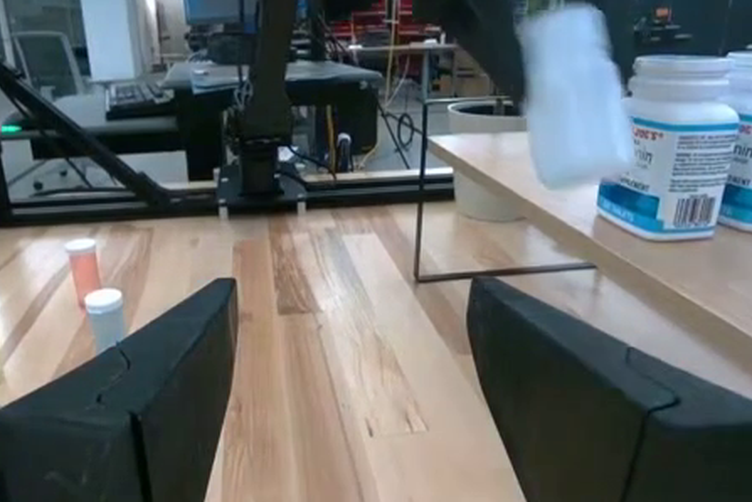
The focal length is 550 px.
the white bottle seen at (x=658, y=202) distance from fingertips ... 21.2 cm.
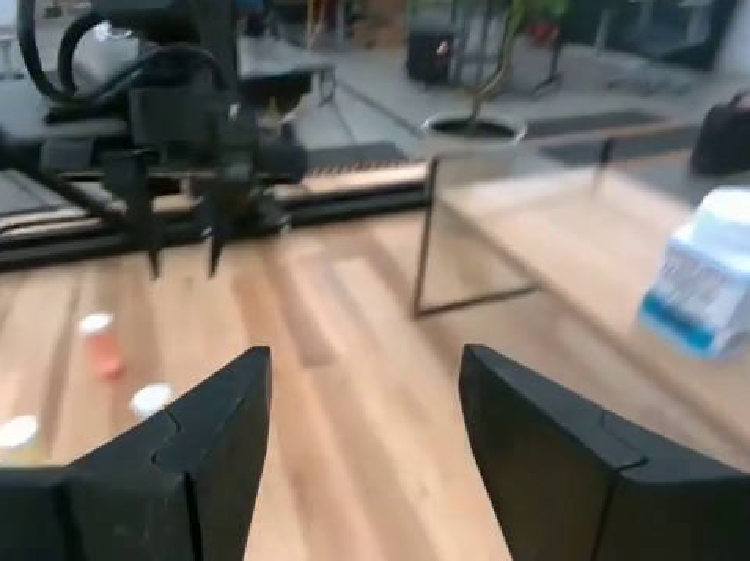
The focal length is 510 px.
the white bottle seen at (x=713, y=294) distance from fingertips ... 24.7 cm.
